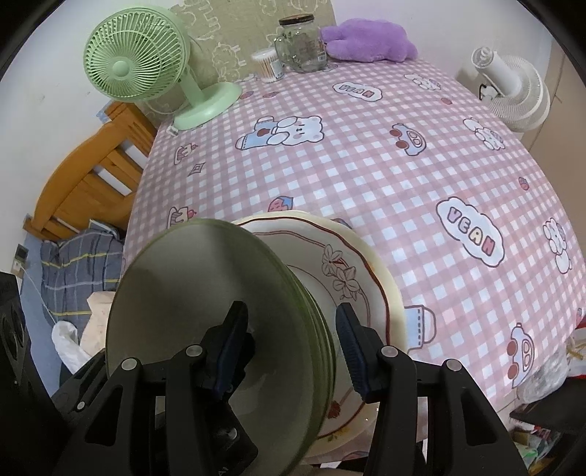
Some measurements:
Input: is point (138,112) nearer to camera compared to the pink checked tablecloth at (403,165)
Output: no
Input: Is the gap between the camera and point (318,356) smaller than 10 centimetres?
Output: yes
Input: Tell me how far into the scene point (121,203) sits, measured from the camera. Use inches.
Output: roughly 27 inches
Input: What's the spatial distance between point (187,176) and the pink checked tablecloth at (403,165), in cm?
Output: roughly 31 centimetres
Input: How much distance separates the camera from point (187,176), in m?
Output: roughly 0.32 metres
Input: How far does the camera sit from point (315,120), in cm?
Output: roughly 30 centimetres
